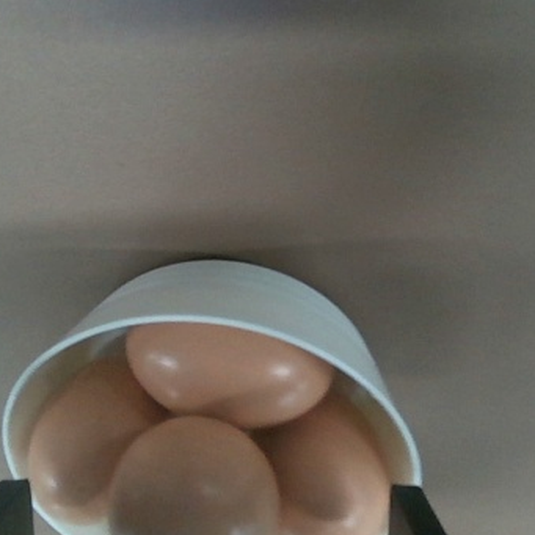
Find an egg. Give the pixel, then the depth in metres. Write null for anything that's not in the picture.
[193, 507], 0.141 metres
